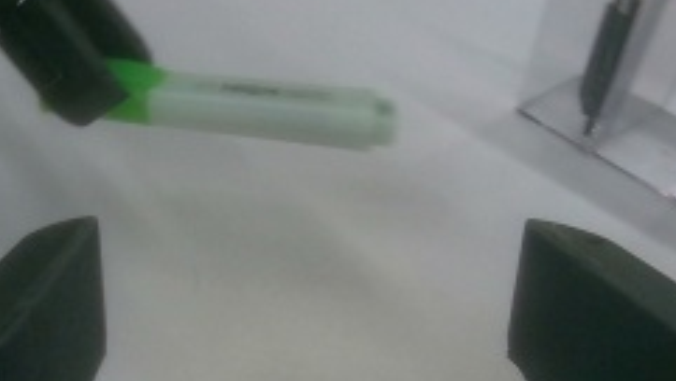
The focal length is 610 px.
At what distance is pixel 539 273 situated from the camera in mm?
97

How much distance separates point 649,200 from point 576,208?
0.032m

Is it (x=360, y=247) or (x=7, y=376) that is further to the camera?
(x=360, y=247)

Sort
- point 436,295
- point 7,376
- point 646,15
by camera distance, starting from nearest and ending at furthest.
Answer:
point 7,376 → point 436,295 → point 646,15

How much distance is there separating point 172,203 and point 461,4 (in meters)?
0.243

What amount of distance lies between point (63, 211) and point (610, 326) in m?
0.220

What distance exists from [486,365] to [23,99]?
0.839 feet

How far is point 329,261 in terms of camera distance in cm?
23.4

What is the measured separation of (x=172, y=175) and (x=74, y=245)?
18.8 cm

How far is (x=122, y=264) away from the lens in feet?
0.739

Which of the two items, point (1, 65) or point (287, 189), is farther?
point (1, 65)

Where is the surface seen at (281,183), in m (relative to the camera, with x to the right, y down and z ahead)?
(-0.025, -0.003, 0.266)

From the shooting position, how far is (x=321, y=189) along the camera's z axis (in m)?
0.265

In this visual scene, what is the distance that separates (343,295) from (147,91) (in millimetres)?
100

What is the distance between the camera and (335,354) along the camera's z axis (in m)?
0.204

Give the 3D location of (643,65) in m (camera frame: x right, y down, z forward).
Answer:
(0.116, -0.048, 0.256)

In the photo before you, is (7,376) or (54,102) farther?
(54,102)

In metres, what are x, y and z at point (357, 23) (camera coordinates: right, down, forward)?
(0.010, -0.100, 0.377)

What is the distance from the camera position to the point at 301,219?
25.0 cm

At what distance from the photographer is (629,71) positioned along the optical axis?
261 mm

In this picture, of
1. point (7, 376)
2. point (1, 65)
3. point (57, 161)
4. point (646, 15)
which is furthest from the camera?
point (1, 65)

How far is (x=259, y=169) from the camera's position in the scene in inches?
10.72

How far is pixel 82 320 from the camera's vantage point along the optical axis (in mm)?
82
